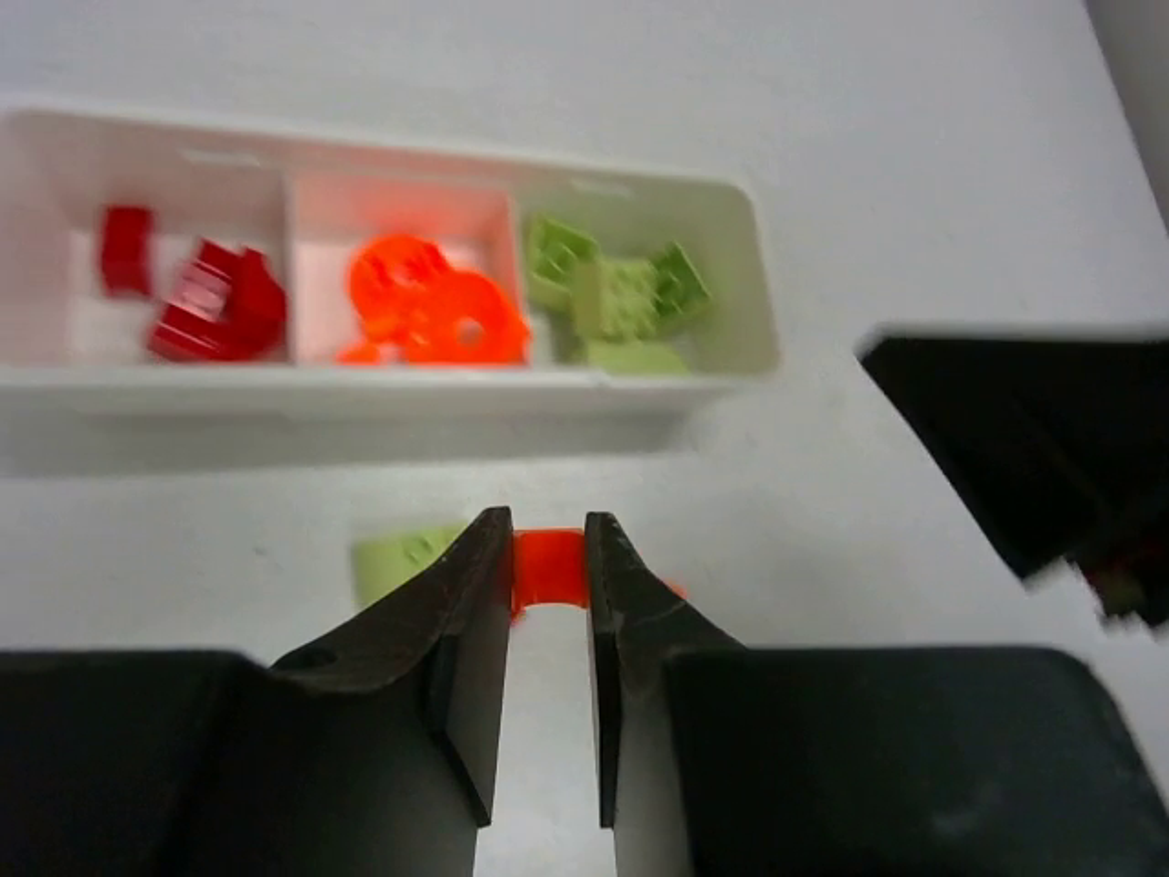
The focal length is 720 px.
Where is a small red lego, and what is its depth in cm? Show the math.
Location: (128, 227)
Edges: (126, 205), (126, 296)
Apparent size = 296 − 205 = 91 px
Physical size ≈ 3.5 cm
Depth = focal length × physical size ÷ apparent size = 720 × 3.5 ÷ 91 = 27.7 cm
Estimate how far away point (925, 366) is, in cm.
19.5
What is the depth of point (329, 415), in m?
0.283
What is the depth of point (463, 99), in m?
0.348
